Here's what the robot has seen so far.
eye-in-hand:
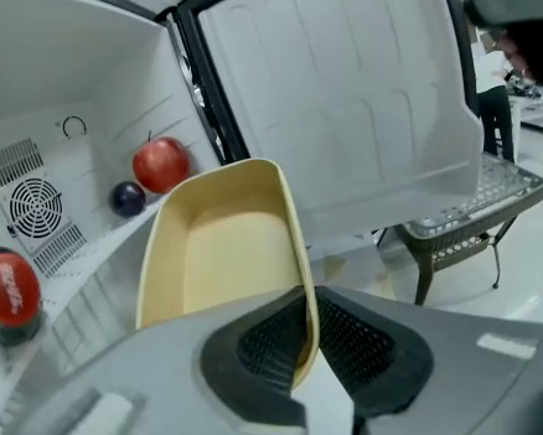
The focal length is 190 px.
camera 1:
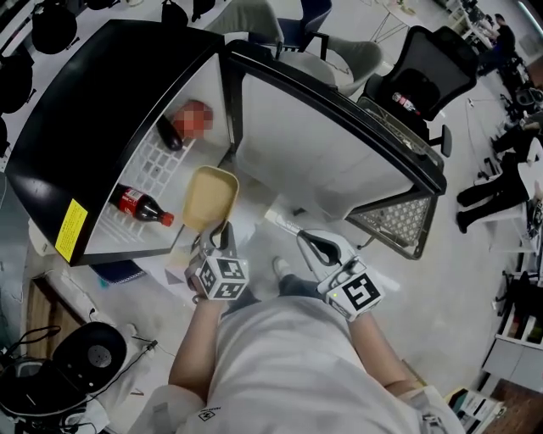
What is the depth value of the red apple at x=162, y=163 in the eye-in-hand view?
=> 23.2 cm
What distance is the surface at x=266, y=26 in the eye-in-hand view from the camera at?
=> 17.6 cm
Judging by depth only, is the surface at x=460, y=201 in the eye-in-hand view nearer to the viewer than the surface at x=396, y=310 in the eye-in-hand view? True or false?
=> false
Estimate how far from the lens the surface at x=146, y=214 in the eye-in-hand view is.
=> 20.9 cm
